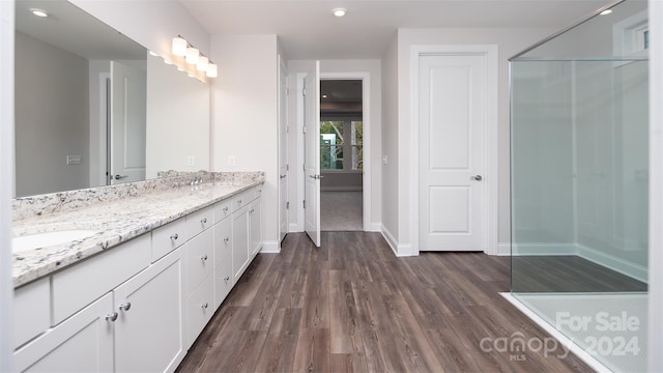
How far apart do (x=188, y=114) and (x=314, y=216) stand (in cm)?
180

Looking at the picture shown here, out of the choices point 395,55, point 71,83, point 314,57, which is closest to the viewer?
point 71,83

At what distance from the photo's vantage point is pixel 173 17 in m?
2.70

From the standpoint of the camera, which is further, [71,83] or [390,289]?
[390,289]

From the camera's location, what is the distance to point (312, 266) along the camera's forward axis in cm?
312

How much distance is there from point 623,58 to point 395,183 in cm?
216

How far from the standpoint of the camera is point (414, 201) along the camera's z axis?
3.48 meters

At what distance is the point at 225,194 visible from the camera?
226 cm

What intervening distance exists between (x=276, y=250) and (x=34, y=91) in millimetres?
2568

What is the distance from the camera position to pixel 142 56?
7.47ft

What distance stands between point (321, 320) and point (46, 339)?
151cm

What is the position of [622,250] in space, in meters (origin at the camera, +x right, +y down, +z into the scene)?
(1.99, 0.44, 2.15)

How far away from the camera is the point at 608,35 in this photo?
199 centimetres

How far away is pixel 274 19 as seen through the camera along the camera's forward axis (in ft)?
10.3

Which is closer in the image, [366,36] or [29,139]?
[29,139]

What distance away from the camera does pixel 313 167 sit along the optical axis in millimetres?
3959

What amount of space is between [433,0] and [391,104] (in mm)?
1254

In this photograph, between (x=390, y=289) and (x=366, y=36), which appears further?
(x=366, y=36)

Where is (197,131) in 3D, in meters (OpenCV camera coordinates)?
(-1.37, -0.57, 3.21)

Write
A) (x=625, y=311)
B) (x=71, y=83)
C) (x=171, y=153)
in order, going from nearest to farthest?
(x=71, y=83) < (x=625, y=311) < (x=171, y=153)

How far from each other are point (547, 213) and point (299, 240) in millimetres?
2733

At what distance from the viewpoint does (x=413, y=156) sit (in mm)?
3473

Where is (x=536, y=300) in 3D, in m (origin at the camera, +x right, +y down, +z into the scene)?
(1.47, 0.82, 2.26)
